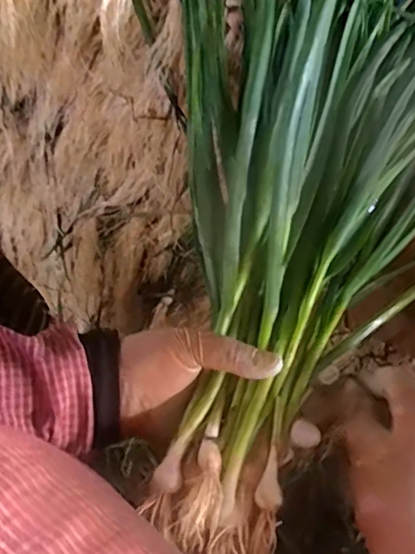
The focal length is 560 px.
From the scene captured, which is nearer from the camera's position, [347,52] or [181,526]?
[181,526]

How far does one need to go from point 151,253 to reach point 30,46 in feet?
0.808

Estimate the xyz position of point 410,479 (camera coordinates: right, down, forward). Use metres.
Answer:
(0.109, 0.108, 0.308)

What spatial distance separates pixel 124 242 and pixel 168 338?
0.274 meters

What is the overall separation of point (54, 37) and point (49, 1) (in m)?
0.044

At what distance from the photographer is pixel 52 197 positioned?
0.715 metres

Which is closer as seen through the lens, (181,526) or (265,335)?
(181,526)

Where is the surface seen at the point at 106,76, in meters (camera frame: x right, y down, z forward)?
(-0.101, -0.200, 0.548)

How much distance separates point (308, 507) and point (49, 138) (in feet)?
1.953

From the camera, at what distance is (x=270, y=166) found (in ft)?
1.261

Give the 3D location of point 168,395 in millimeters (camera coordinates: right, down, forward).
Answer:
(-25, 75, 363)

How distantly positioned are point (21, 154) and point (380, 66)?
1.458ft

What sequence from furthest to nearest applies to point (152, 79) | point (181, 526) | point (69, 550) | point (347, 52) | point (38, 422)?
point (152, 79), point (347, 52), point (38, 422), point (181, 526), point (69, 550)

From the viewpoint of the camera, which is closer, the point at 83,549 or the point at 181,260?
the point at 83,549

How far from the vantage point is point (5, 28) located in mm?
529

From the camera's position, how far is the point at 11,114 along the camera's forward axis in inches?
25.27

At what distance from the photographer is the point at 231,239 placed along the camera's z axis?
1.253ft

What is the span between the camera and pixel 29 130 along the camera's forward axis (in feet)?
2.148

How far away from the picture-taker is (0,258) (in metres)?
0.521

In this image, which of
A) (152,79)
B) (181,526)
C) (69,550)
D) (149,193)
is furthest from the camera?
(149,193)

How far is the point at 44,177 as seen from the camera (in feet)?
2.279

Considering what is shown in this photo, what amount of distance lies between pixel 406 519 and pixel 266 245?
181 mm

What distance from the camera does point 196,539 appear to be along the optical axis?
0.318 meters
